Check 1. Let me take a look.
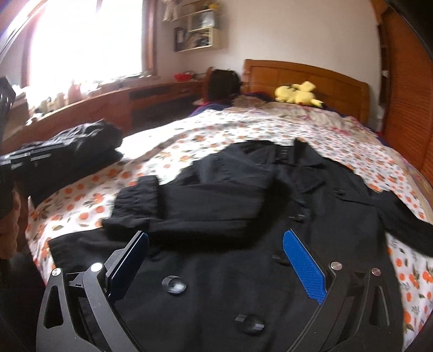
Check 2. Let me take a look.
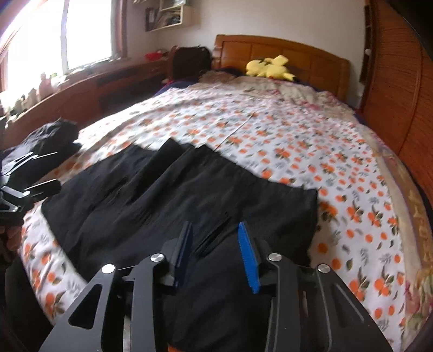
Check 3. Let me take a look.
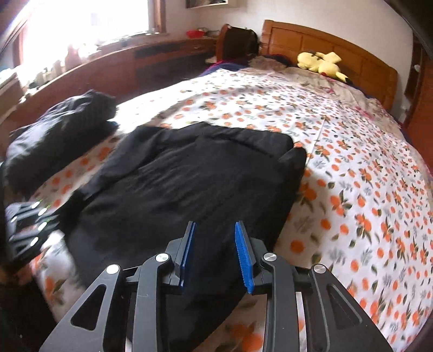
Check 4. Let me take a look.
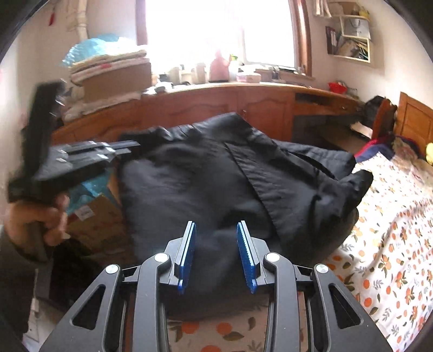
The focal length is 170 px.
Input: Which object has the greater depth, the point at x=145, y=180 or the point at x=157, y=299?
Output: point at x=145, y=180
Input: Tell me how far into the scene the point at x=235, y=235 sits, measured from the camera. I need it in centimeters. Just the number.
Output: 13.9
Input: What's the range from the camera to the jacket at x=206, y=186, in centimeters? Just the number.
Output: 16.7
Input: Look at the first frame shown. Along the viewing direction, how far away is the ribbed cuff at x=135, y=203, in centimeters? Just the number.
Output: 24.7
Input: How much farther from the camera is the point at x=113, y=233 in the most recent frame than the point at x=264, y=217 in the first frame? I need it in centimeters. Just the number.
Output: 28.5
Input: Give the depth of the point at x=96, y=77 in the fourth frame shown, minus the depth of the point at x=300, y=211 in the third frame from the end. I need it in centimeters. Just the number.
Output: 18.2
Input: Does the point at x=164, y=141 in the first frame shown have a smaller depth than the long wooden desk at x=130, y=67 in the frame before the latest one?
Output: yes
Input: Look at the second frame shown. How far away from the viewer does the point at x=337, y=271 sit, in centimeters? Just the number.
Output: 18.6
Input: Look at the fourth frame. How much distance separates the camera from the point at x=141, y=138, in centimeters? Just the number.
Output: 20.5
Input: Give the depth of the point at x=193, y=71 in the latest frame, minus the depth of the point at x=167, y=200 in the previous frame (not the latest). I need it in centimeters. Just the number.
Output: 66.9
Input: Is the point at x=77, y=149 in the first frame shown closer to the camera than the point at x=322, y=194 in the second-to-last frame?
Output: no
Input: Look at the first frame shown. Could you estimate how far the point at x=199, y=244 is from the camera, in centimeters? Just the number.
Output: 21.4
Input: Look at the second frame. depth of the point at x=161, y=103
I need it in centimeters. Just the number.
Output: 78.7
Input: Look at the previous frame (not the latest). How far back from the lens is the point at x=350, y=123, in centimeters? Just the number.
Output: 48.8
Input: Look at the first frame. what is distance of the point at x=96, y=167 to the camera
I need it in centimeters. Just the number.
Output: 39.7
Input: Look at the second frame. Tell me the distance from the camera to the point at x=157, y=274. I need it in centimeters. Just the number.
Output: 6.7
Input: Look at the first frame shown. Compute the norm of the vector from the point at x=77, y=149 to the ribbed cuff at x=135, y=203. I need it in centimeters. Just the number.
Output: 28.6
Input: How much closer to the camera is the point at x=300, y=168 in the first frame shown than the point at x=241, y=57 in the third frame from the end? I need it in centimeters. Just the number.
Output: 98.1
